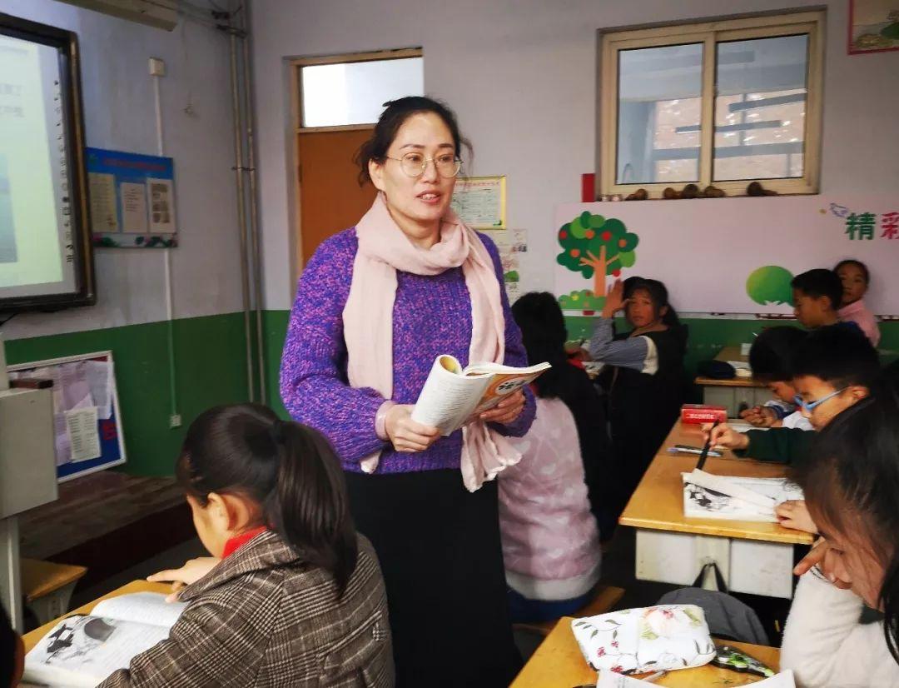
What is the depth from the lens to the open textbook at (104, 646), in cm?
127.6
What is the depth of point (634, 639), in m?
1.222
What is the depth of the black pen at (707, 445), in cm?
234.8
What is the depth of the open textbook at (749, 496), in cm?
199.3
